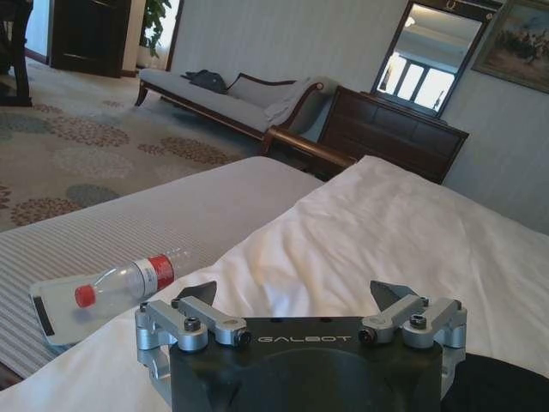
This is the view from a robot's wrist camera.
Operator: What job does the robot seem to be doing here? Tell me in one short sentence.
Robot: It seems to be tidying up items left on the bed.
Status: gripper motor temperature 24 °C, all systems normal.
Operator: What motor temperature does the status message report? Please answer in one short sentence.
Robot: The gripper motor temperature is 24 °C.
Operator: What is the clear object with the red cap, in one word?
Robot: Bottle
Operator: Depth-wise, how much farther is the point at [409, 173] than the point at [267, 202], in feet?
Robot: 1.0 ft
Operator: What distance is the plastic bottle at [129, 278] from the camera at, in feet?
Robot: 1.8 ft
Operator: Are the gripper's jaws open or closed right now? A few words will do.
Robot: They are open.
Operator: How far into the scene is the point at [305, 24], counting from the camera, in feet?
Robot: 10.6 ft
